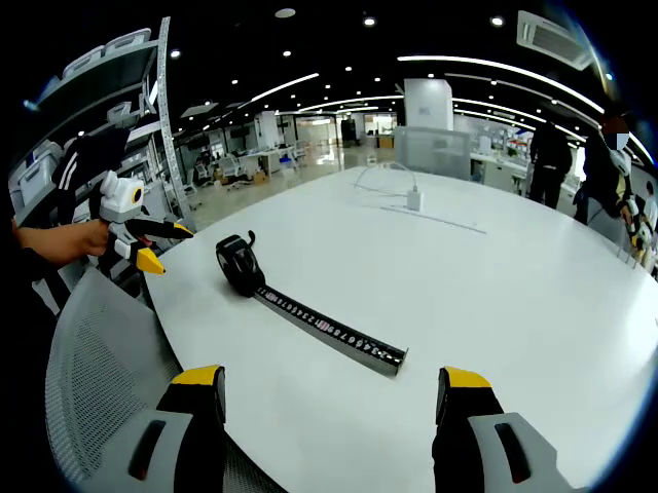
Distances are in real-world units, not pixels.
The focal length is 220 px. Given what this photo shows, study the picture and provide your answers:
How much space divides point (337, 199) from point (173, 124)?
5.596 meters

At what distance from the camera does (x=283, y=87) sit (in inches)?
141.75

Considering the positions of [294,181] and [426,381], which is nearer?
[426,381]

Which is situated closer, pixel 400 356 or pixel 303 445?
pixel 303 445

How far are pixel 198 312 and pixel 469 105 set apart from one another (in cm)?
667.1

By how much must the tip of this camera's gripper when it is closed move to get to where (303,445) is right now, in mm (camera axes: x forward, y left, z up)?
(17, 29, -101)

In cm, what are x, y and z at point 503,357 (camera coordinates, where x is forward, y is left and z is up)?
(18.1, -20.5, -11.4)

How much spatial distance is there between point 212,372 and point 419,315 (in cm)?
24.3

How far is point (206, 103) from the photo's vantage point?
10.339 ft

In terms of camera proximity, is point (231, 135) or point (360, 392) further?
point (231, 135)

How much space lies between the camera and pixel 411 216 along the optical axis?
0.516m

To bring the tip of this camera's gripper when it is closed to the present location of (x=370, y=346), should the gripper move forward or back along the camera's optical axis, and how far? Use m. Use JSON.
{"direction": "forward", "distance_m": 0.096}

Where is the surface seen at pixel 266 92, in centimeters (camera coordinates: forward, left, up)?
(362.3, 144.7, 380.4)

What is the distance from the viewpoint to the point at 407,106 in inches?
136.04

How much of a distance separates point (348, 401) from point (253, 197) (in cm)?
347.1

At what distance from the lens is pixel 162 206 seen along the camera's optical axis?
0.950 metres

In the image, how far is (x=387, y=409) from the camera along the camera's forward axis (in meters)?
0.167

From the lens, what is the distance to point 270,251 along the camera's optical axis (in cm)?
42.7

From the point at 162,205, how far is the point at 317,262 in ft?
3.778

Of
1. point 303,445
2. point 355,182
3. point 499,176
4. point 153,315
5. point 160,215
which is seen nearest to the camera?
point 303,445

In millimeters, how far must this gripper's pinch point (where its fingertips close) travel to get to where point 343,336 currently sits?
116

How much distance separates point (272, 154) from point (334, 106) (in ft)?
6.809

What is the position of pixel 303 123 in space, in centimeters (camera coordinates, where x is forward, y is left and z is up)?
(454.4, 68.0, 341.8)

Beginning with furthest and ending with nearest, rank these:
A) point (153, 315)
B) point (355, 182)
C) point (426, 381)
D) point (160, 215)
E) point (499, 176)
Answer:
point (499, 176) > point (160, 215) > point (355, 182) > point (153, 315) > point (426, 381)

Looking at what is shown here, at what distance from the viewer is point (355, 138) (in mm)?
4533

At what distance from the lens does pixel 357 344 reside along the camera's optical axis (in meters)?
0.227

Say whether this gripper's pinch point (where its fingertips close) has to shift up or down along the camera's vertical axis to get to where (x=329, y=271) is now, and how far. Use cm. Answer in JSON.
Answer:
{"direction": "up", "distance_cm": 4.7}
